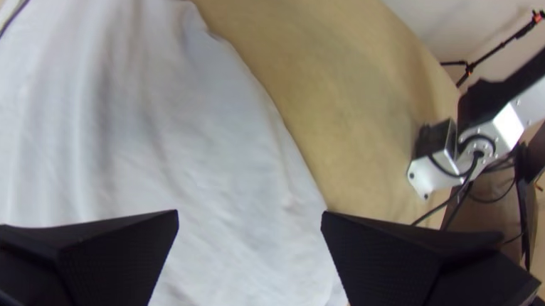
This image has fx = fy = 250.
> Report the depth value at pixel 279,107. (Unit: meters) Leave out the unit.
0.237
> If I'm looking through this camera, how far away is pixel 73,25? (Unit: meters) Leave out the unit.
0.179
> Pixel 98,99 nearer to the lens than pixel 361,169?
Yes
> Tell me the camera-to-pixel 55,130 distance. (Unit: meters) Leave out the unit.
0.153
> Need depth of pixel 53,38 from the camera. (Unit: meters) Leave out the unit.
0.167
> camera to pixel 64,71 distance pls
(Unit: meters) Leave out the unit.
0.167
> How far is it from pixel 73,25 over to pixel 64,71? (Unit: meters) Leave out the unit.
0.068
